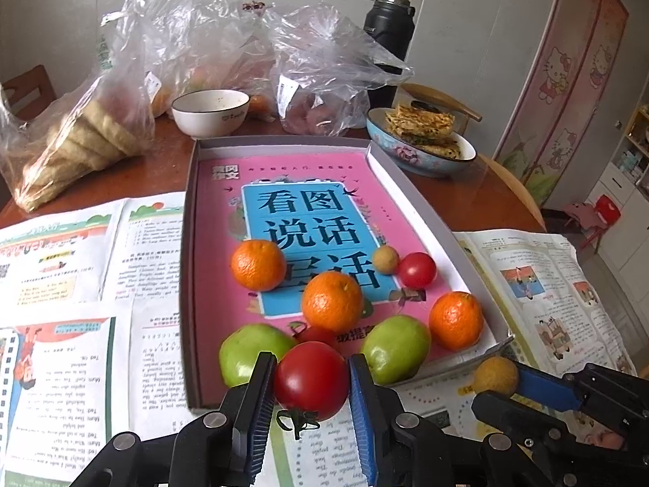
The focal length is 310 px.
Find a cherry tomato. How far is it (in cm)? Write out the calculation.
Pixel: (416, 271)
Endpoints: (416, 252), (416, 289)
Apparent size = 289 − 252 = 37 px
Actual size ≈ 3.0 cm
Distance = focal length × actual size / apparent size = 310 × 3.0 / 37 = 25.1 cm
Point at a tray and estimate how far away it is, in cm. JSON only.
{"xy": [330, 199], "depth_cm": 31.5}
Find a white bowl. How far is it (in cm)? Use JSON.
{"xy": [212, 112], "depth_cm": 33.3}
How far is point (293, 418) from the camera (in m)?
0.105
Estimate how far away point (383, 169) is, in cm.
35.4
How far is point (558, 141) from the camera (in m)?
1.369
